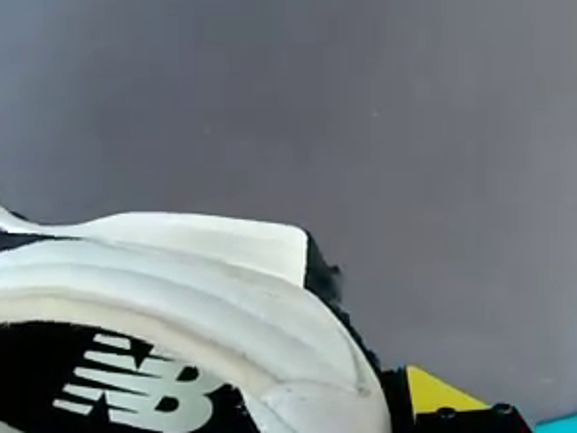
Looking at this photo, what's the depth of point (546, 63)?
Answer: 30 cm, roughly.
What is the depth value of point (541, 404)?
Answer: Approximately 33 cm.
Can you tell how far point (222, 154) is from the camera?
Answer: Somewhere near 33 cm.
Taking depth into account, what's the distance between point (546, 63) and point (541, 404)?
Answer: Roughly 34 cm.
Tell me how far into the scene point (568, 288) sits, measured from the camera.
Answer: It's roughly 32 cm from the lens.
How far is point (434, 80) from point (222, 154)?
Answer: roughly 18 cm
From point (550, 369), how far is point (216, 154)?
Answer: 37 cm
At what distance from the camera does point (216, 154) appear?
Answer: Roughly 33 cm.
